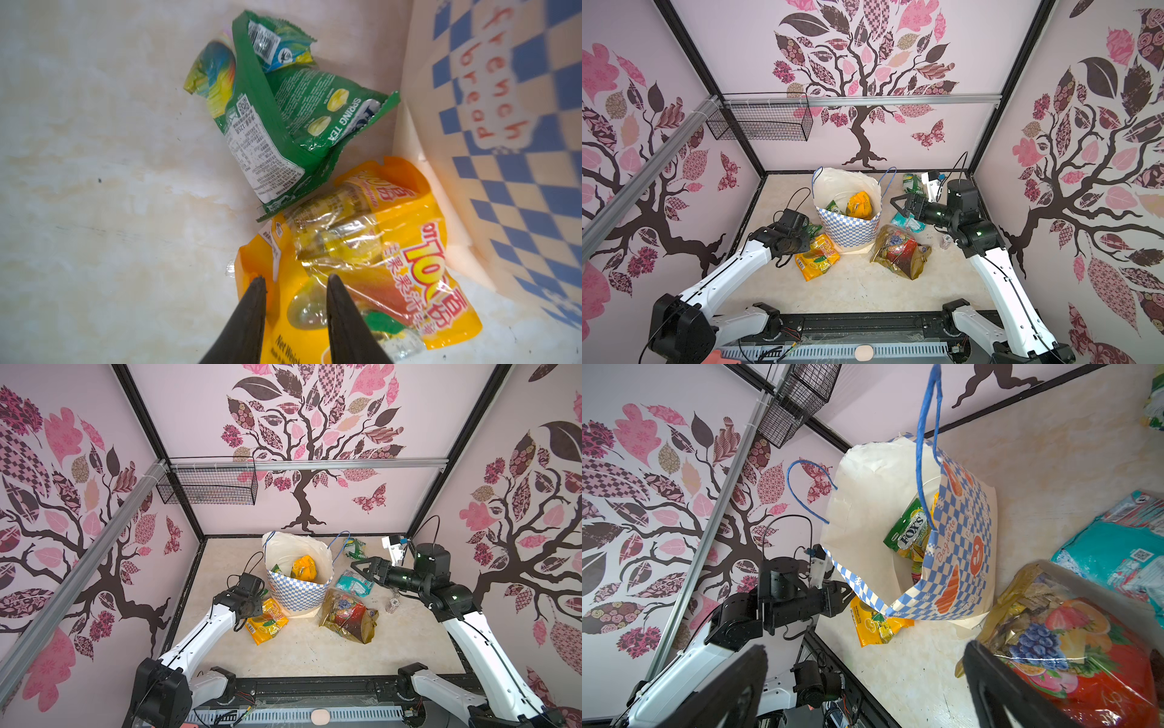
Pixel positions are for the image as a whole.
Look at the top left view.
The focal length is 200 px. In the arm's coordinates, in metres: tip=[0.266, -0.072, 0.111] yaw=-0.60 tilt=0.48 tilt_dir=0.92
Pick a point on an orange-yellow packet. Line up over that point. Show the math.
Orange-yellow packet: pixel (362, 252)
Going straight down, the gripper lands at: (290, 232)
Error right in the image ~ 0.040 m
Error up in the image ~ 0.008 m, ignoring height (the point only appears below the landing spot because of the viewpoint)
Image right, in the arm's axes = (cos(yaw), sin(yaw)) = (cos(-0.60), sin(-0.60)) = (0.825, -0.565)
Image up, in the arm's axes = (-sin(yaw), cos(yaw)) = (0.565, 0.825)
Move = error right * image right + error up * image up = 0.040 * (0.825, -0.565) + 0.008 * (0.565, 0.825) = (0.038, -0.016) m
New position = tip + move = (0.266, -0.072) + (0.038, -0.016) = (0.304, -0.088) m
Distance to move = sqrt(0.038**2 + (-0.016)**2) = 0.041 m
Lined up before moving (within 0.02 m)? 0.041 >= 0.02, so no
